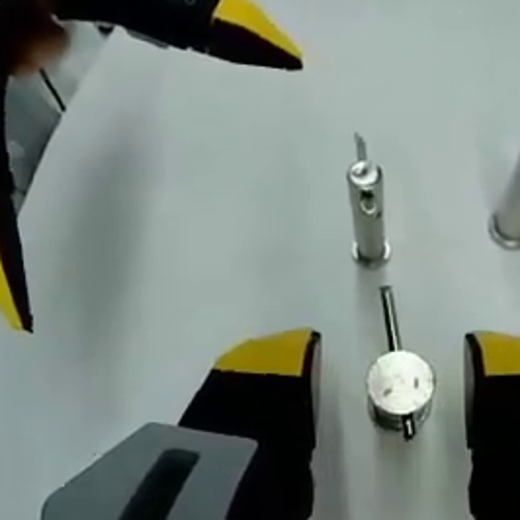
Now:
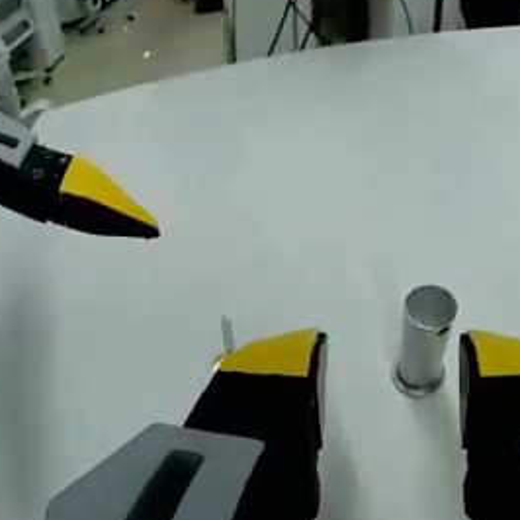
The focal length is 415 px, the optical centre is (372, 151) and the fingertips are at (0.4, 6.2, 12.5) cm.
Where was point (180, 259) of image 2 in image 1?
[297, 102]
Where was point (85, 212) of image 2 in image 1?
[232, 40]
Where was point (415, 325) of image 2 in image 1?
out of view
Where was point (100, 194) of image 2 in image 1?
[252, 23]
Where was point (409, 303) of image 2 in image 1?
out of view
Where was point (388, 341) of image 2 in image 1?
[487, 191]
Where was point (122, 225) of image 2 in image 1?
[267, 55]
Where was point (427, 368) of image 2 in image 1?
out of view
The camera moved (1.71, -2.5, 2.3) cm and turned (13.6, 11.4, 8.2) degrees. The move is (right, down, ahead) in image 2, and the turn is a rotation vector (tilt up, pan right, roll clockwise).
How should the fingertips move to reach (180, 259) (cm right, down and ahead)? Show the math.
In image 1: (297, 102)
Lens distortion: too large to triangulate
Depth by eye ≈ 23.5 cm
Right of the camera ≈ -12.0 cm
Down from the camera ≈ 6.8 cm
From the fingertips = (right, down, depth) - fingertips = (-12.0, 6.8, 23.5) - (0.4, 6.2, 12.5) = (-12.4, 0.6, 11.0) cm
Is that point where the fingertips would close? no
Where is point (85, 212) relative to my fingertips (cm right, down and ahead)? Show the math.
In image 1: (232, 40)
Lens distortion: too large to triangulate
Depth by eye ≈ 13.5 cm
Right of the camera ≈ -11.4 cm
Down from the camera ≈ 2.4 cm
From the fingertips = (right, down, depth) - fingertips = (-11.4, 2.4, 13.5) - (0.4, 6.2, 12.5) = (-11.8, -3.8, 1.0) cm
Is that point where the fingertips would close? no
